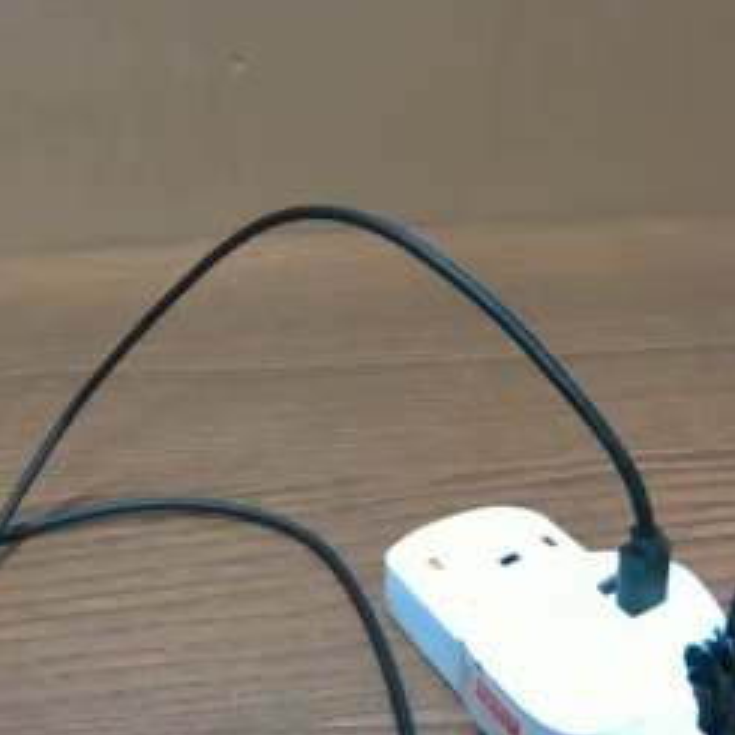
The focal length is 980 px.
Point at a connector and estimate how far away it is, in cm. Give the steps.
Position in the image: (643, 553)
Opposite edges: (639, 614), (646, 536)
Span in pixels = sqrt((646 - 639)^2 + (614 - 536)^2) = 78 px
Physical span ≈ 2.1 cm
Depth = focal length * physical span / span in pixels = 980 * 2.1 / 78 = 26.4 cm
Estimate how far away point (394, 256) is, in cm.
58.4
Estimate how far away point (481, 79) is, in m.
0.589
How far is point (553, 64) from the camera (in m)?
0.586
